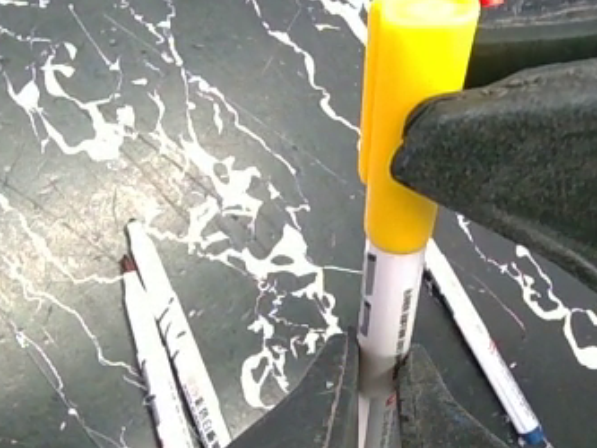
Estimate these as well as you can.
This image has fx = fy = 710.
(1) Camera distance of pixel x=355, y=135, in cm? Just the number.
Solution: 31.7
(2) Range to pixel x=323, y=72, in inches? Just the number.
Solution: 12.5
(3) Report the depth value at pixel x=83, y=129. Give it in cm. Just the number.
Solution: 27.4
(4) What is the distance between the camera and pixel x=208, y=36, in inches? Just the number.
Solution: 11.8
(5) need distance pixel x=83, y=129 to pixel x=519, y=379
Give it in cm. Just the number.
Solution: 22.0
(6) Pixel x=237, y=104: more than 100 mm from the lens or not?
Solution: yes
